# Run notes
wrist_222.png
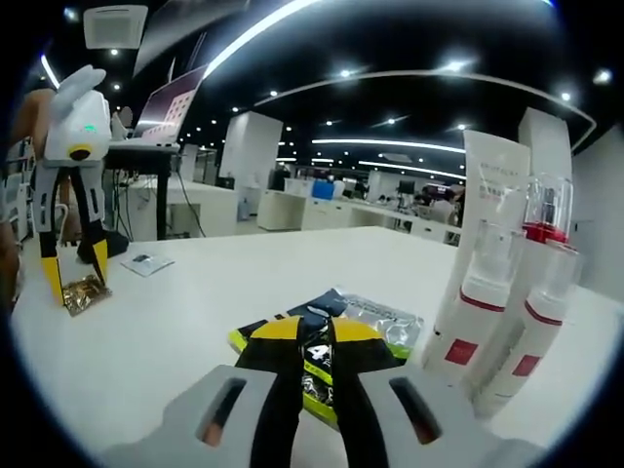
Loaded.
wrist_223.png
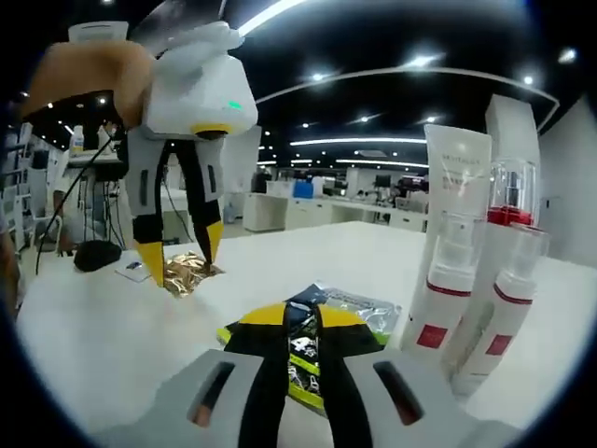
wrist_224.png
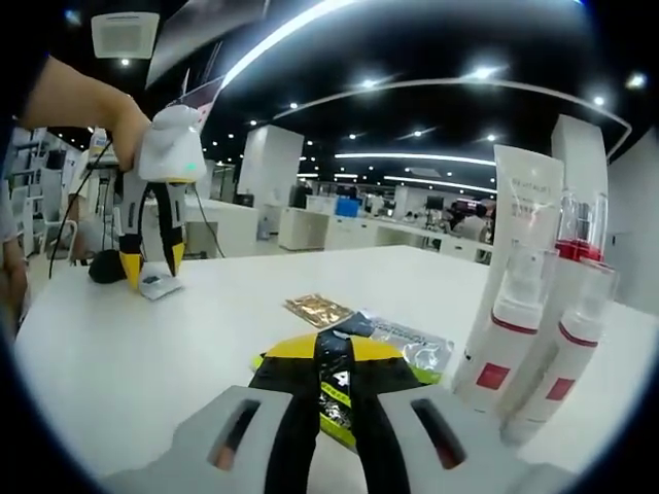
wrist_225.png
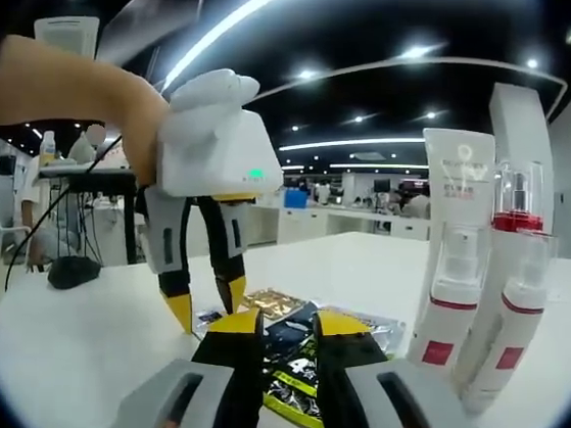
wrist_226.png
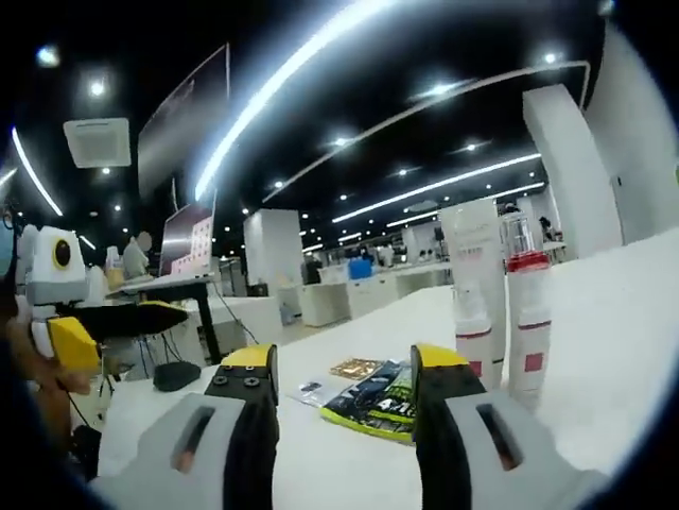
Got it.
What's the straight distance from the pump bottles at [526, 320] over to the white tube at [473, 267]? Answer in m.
0.07 meters.
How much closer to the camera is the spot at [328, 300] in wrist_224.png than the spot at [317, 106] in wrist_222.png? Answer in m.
3.42 meters.
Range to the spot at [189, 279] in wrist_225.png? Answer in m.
0.15 meters.
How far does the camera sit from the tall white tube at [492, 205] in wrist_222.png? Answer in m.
0.10 meters.
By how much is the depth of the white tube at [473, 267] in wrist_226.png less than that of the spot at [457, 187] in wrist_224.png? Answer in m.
4.05 meters.
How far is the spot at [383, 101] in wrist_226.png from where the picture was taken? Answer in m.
2.20 meters.
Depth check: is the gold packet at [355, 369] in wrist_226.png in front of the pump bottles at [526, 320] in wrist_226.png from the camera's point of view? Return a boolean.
False
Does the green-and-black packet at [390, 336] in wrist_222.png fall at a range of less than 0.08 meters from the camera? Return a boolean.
False
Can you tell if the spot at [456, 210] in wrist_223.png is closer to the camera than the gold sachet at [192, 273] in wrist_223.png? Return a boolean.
True
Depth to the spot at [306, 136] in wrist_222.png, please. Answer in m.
4.82 meters.
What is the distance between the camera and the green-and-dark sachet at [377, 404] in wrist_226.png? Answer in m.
0.19 meters.
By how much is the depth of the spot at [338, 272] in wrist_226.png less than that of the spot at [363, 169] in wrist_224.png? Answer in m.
1.63 meters.
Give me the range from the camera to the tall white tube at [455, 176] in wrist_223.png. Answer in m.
0.11 meters.
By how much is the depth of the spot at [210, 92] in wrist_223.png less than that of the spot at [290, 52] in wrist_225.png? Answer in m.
2.14 meters.
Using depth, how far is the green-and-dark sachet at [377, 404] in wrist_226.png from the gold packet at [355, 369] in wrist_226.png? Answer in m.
0.11 meters.
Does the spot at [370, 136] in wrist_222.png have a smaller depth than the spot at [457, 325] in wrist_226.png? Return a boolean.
False
